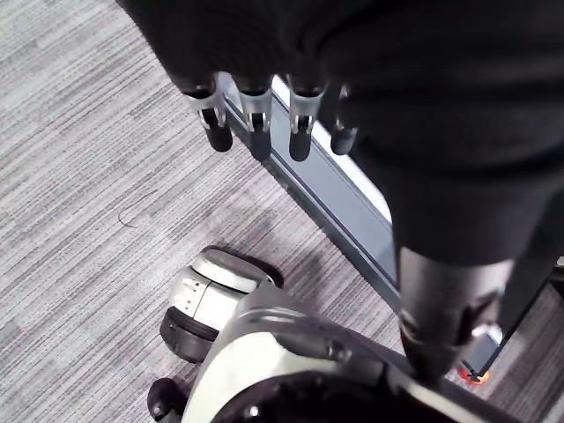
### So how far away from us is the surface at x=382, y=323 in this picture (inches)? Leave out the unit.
23.5

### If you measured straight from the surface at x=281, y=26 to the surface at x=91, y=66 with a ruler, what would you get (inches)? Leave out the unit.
27.5

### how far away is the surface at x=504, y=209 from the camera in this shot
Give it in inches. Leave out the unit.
2.4

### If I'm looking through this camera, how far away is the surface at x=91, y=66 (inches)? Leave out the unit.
21.9

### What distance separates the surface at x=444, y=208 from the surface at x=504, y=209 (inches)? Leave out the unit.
0.5

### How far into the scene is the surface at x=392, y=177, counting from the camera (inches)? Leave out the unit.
2.7

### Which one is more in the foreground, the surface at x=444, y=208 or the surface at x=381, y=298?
surface at x=444, y=208

